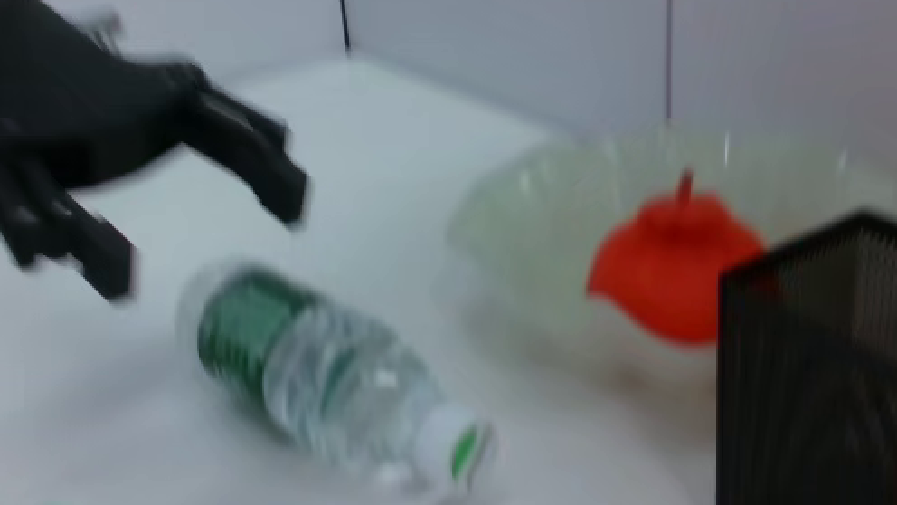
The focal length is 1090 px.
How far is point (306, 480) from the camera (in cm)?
46.8
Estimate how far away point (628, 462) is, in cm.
45.4
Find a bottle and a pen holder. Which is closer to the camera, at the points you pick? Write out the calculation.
Bottle: pixel (330, 371), depth ≈ 45.0 cm
Pen holder: pixel (832, 344), depth ≈ 32.9 cm
Depths: 32.9 < 45.0
Answer: pen holder
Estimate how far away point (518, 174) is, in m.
0.600
